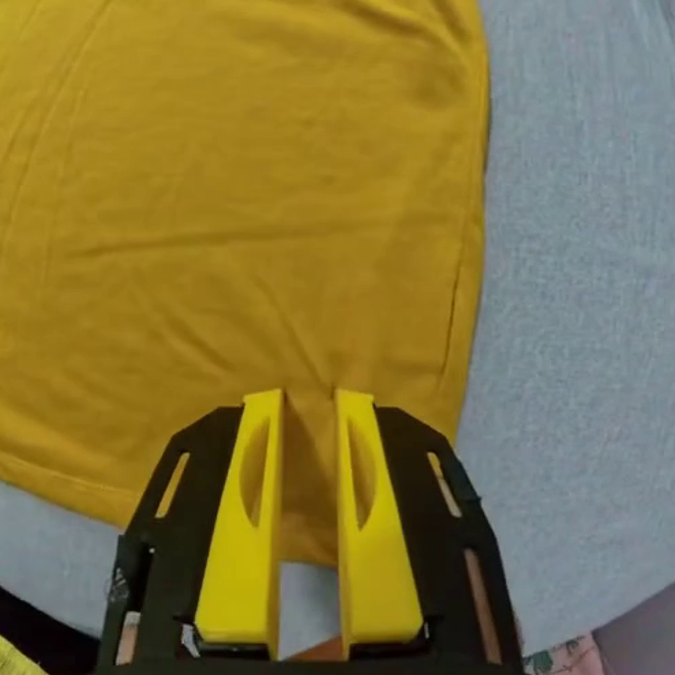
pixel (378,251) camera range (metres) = 0.176
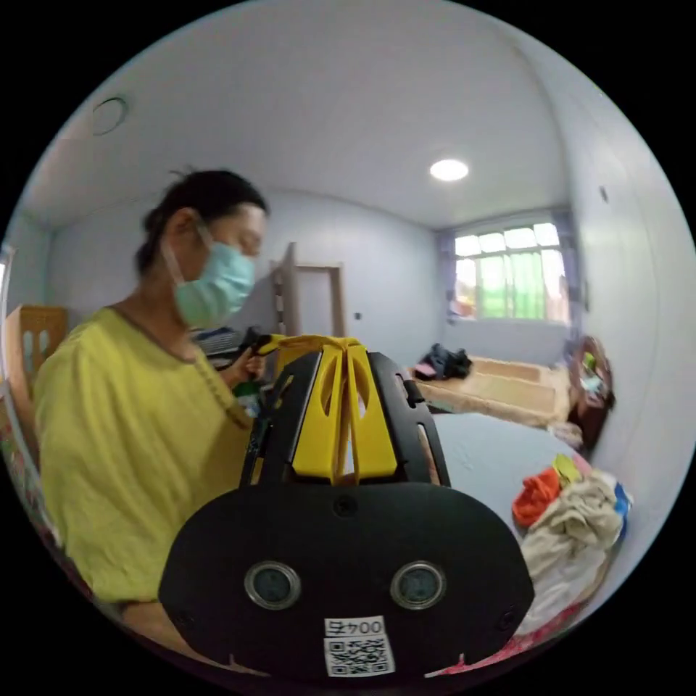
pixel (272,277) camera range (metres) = 2.137
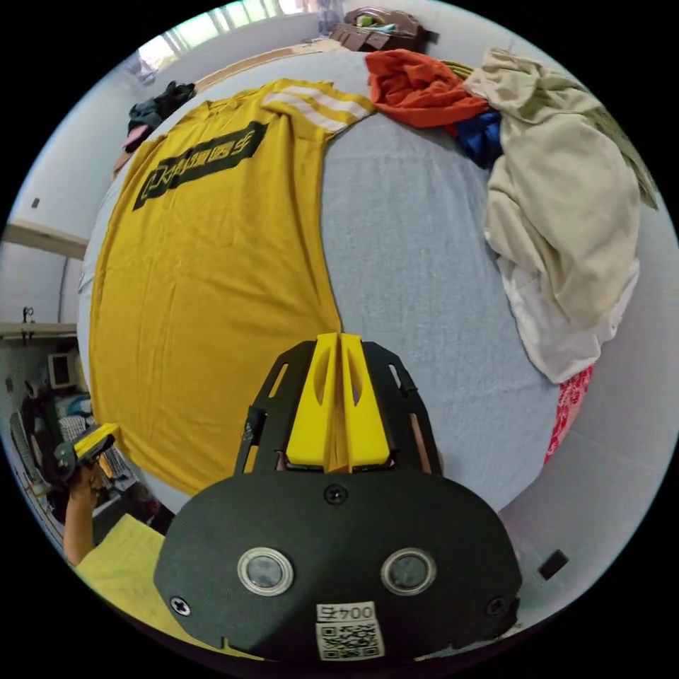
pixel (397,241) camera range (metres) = 0.185
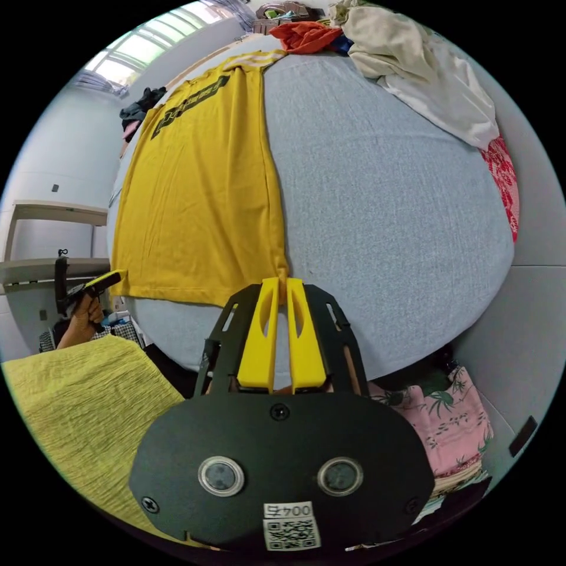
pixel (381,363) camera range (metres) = 0.161
